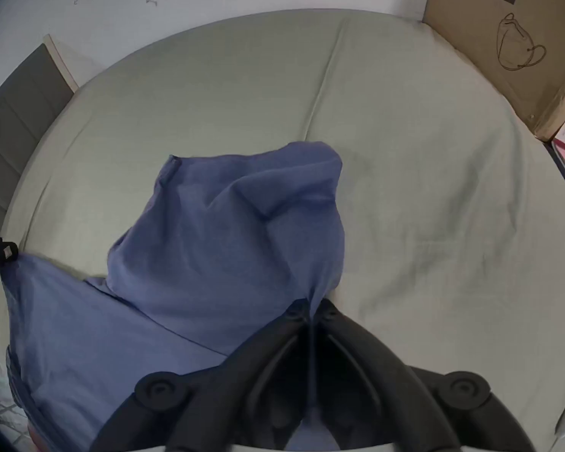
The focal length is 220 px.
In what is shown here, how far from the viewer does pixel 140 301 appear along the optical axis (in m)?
0.128

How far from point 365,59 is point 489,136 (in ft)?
0.681

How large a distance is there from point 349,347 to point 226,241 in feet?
0.324

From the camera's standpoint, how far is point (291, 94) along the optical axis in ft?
0.705

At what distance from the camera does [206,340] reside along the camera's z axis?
0.122 meters

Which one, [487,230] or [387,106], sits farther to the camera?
[387,106]

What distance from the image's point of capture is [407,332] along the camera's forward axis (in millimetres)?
113

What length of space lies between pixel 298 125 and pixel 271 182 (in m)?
0.084

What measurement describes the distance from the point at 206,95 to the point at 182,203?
0.573ft

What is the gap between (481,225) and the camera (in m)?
0.130

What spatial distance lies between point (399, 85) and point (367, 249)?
0.739 ft

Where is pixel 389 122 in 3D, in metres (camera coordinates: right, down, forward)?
(0.105, -0.104, 0.182)

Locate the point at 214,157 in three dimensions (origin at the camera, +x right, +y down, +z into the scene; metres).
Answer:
(-0.060, -0.057, 0.174)

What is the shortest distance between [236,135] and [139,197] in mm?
116

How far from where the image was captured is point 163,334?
12.4cm

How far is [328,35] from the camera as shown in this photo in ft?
0.967

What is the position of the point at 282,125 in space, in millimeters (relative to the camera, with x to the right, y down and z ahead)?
(-2, -97, 194)

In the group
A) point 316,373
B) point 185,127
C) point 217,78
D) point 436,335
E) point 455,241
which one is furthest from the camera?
point 217,78

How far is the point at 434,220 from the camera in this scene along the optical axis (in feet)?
0.455

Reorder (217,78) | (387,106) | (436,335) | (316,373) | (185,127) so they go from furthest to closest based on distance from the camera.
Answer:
(217,78) > (185,127) > (387,106) > (436,335) > (316,373)

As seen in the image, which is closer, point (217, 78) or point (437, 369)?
point (437, 369)

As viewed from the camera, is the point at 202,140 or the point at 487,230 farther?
the point at 202,140

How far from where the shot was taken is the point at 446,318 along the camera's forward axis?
11.1cm
